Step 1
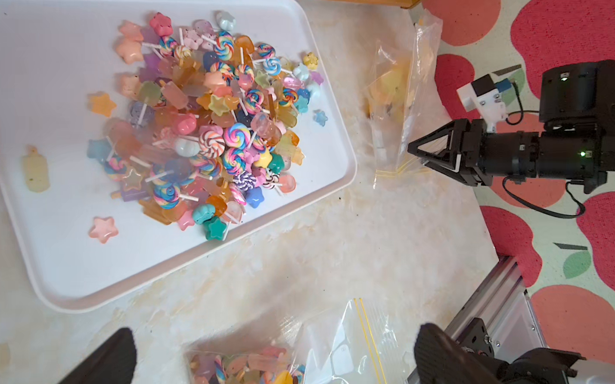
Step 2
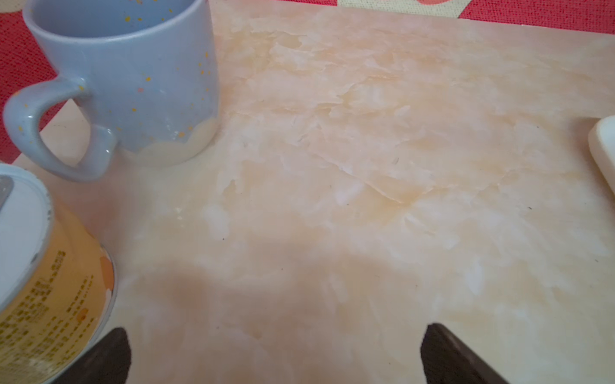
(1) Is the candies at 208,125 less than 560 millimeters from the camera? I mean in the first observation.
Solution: Yes.
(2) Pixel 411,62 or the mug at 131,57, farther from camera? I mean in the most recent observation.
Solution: Checking pixel 411,62 against the mug at 131,57, the farther from the camera turns out to be pixel 411,62.
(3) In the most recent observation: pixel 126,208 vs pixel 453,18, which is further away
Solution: Given pixel 126,208 and pixel 453,18, the farther one from the lens is pixel 453,18.
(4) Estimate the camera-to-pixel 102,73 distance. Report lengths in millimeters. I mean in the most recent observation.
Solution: The distance from the camera to pixel 102,73 is 121 millimeters.
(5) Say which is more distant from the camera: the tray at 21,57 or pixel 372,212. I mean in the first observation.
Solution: Of the pair the tray at 21,57 and pixel 372,212, the one farther out is pixel 372,212.
